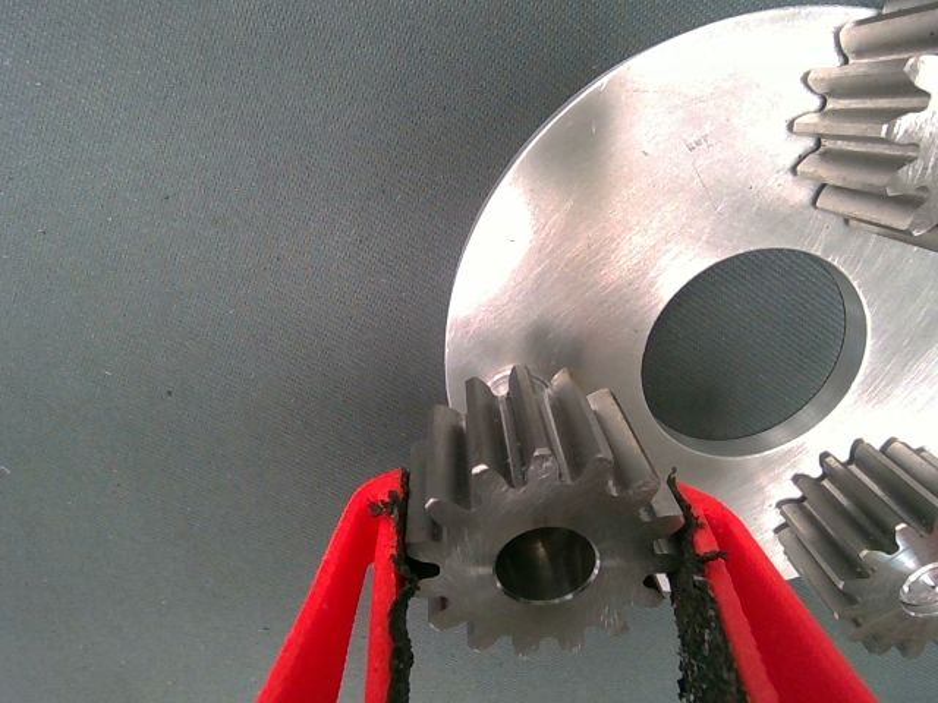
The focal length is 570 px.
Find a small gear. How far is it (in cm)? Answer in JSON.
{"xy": [543, 511], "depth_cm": 7.9}
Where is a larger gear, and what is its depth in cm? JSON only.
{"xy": [874, 161], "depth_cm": 9.2}
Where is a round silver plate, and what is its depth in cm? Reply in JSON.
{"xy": [660, 176], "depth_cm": 10.7}
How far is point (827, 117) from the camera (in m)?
0.101
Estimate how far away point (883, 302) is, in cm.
12.4
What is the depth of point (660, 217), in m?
0.111
